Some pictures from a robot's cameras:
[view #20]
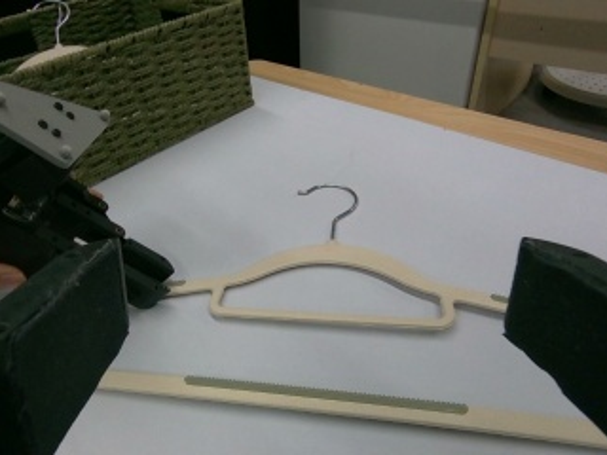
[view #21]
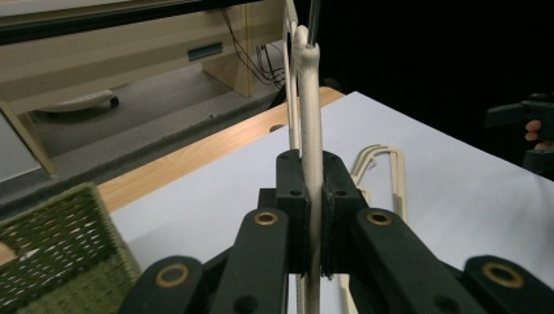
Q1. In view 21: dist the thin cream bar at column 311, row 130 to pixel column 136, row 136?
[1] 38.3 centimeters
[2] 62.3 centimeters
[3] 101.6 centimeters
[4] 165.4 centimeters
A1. [4]

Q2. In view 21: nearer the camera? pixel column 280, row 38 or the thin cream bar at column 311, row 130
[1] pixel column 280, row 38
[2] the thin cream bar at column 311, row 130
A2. [2]

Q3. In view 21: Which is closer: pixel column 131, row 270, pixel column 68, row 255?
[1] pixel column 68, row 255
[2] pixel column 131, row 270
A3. [2]

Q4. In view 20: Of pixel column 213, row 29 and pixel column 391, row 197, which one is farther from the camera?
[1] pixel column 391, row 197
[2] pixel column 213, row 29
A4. [2]

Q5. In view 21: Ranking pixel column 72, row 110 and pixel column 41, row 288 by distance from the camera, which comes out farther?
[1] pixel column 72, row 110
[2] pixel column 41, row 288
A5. [1]

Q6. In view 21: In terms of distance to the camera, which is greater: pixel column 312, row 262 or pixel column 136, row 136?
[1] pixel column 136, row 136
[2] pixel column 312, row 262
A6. [1]

